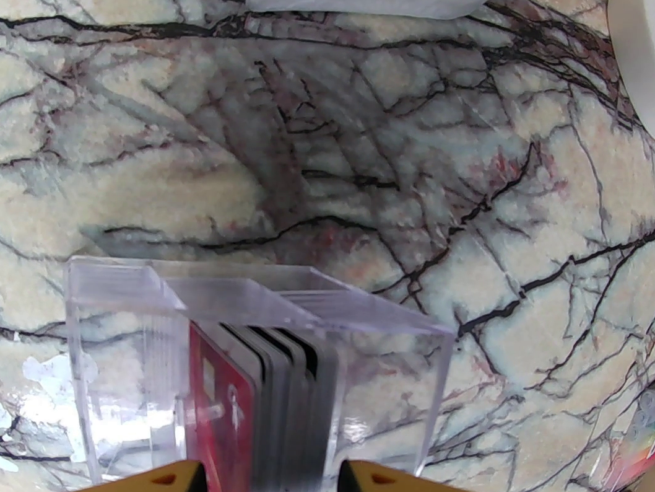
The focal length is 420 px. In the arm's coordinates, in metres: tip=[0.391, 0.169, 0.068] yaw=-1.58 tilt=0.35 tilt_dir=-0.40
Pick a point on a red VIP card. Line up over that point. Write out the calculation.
Red VIP card: pixel (223, 391)
Where the gripper would land: (287, 446)
Offset right in the image ≈ -0.014 m
Offset up in the image ≈ 0.010 m
Image right, in the arm's axes = (cos(yaw), sin(yaw)) = (cos(-1.58), sin(-1.58)) = (-0.009, -1.000)
Image up, in the arm's axes = (-sin(yaw), cos(yaw)) = (1.000, -0.009)
Move = offset right × image right + offset up × image up = -0.014 × (-0.009, -1.000) + 0.010 × (1.000, -0.009) = (0.010, 0.014) m
New position = tip + move = (0.391, 0.169) + (0.010, 0.014) = (0.401, 0.183) m
Length of the move = √(0.010² + 0.014²) = 0.017 m
Lined up to begin with (within 0.02 m)? 0.017 < 0.02, so yes
